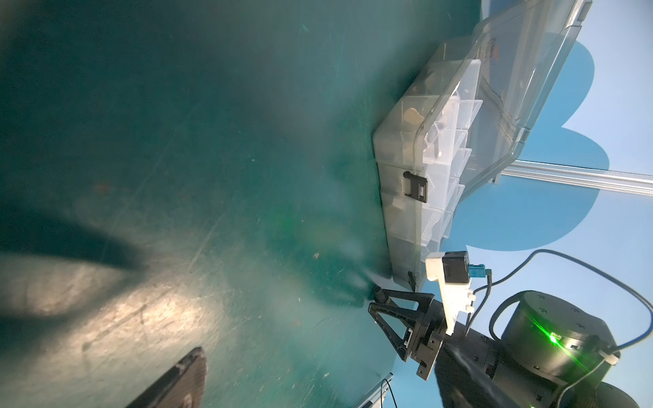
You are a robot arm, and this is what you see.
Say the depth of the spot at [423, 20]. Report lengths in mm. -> 228 mm
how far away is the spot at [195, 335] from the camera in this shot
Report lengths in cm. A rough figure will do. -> 13 cm
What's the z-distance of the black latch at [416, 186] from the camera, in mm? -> 217 mm
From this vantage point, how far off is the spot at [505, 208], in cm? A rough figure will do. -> 67 cm
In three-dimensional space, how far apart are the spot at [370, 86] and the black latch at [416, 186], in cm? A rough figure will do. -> 9 cm
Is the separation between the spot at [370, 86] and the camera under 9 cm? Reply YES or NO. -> NO
